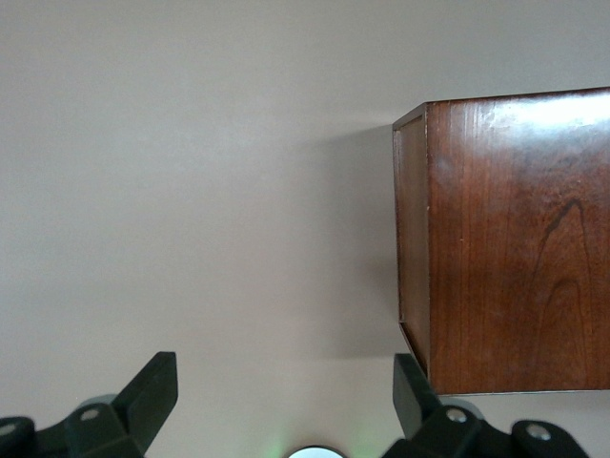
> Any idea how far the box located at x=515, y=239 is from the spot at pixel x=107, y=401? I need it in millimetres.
~416 millimetres
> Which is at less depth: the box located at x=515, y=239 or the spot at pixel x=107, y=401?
The spot at pixel x=107, y=401
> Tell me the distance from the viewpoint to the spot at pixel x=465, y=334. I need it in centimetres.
~43 centimetres
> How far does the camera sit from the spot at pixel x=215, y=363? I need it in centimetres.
~69 centimetres
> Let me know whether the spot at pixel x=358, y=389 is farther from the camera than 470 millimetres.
Yes
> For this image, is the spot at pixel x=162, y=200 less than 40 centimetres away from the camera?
No
